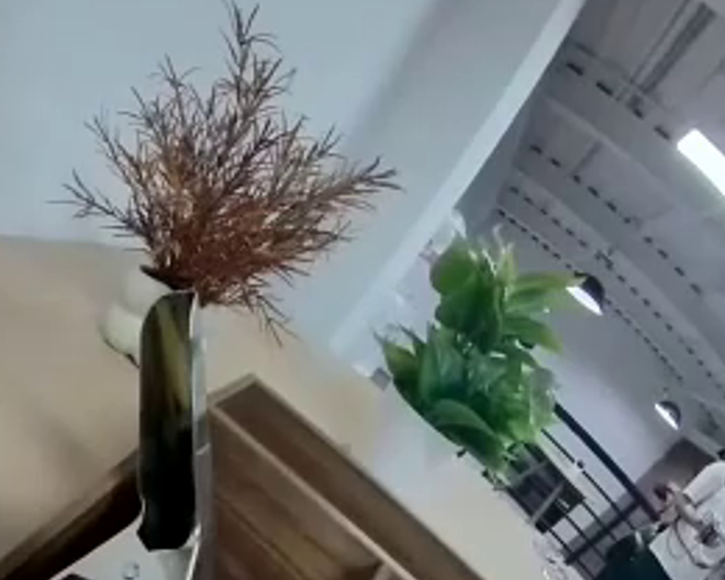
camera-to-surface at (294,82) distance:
846 millimeters
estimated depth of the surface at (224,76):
657 millimeters
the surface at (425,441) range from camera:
414 millimeters
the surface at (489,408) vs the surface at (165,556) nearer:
the surface at (165,556)
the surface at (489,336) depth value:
437 millimeters
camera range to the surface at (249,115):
308 millimeters
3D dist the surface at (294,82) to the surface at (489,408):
710 millimeters
